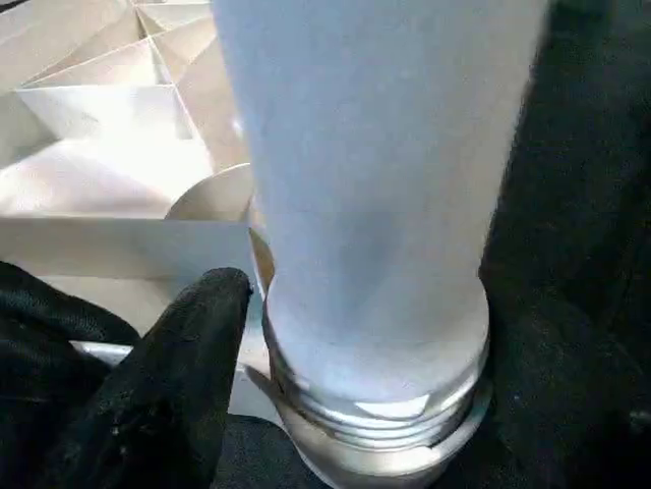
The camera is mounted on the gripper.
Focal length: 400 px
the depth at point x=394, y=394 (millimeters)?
76mm.
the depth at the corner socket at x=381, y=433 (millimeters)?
81mm.
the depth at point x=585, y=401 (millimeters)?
64mm.
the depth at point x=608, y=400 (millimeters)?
62mm.
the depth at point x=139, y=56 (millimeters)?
315mm.
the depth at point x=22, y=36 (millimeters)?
286mm.
